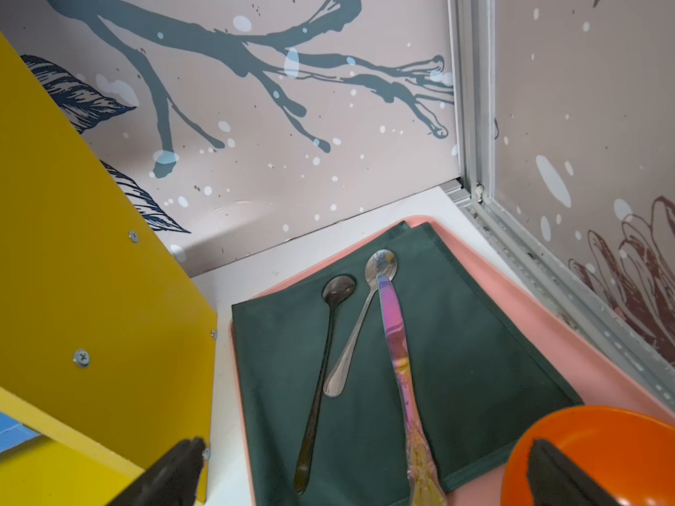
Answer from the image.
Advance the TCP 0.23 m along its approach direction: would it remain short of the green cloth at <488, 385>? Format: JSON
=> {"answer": false}
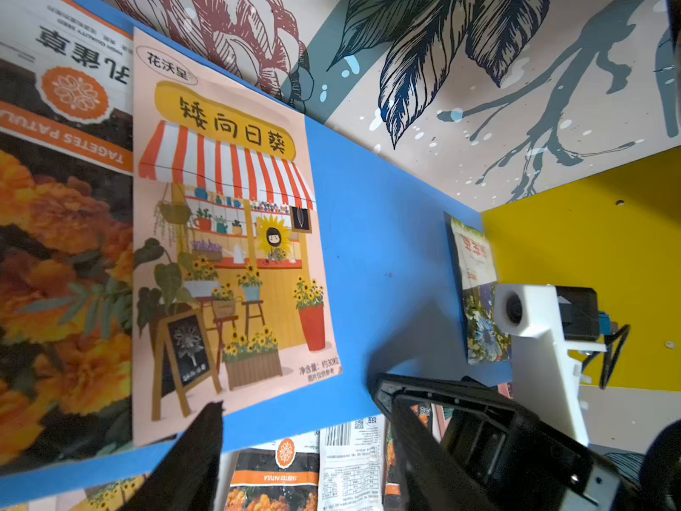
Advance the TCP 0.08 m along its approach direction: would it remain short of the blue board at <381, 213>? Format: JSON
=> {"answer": true}
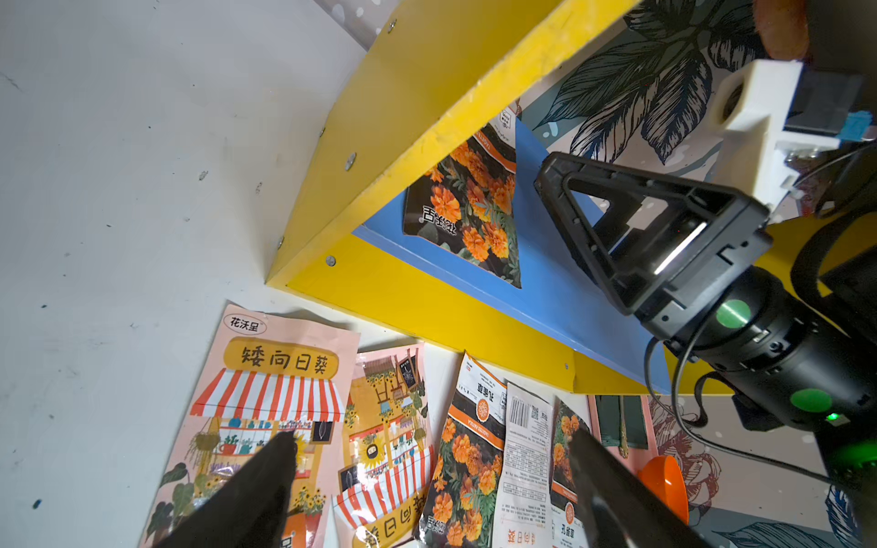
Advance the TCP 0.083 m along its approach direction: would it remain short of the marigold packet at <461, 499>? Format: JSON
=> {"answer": true}
